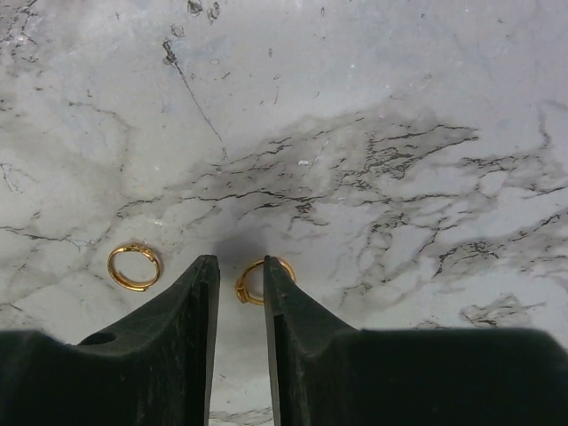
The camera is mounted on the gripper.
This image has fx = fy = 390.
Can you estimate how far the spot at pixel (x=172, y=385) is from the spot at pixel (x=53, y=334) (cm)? It's about 13.3 cm.
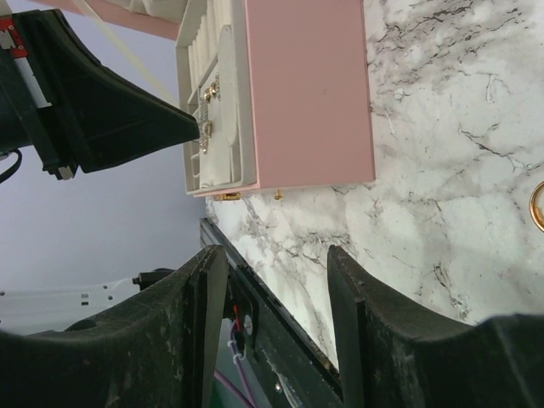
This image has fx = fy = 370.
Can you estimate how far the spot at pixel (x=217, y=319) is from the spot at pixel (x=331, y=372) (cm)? It's about 22.2 cm.
